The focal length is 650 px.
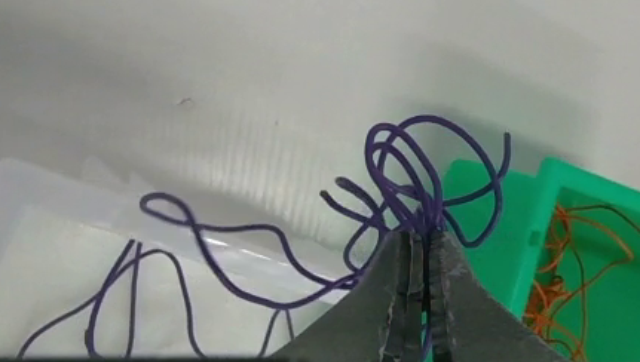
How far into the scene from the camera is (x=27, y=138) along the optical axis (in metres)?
0.256

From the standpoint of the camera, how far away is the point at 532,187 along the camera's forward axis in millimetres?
272

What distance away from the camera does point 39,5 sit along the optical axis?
0.254 meters

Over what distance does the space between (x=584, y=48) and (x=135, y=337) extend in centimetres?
29.8

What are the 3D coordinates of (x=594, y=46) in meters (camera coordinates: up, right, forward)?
(0.086, 0.174, 0.385)

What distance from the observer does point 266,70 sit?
0.971 feet

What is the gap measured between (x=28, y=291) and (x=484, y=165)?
21.5 centimetres

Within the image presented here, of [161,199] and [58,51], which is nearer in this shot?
[58,51]

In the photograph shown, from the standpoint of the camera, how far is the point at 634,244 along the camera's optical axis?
32.7 cm

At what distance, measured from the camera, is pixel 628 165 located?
0.415 metres

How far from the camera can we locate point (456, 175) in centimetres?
33.4

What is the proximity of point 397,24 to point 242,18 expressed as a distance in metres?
0.079

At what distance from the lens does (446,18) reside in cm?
33.3

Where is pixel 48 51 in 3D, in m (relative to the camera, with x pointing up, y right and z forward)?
(0.048, -0.099, 0.255)

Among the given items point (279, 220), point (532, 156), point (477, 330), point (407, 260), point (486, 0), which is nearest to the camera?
point (477, 330)

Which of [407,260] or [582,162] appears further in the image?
[582,162]

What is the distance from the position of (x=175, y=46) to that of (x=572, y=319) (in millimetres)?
252
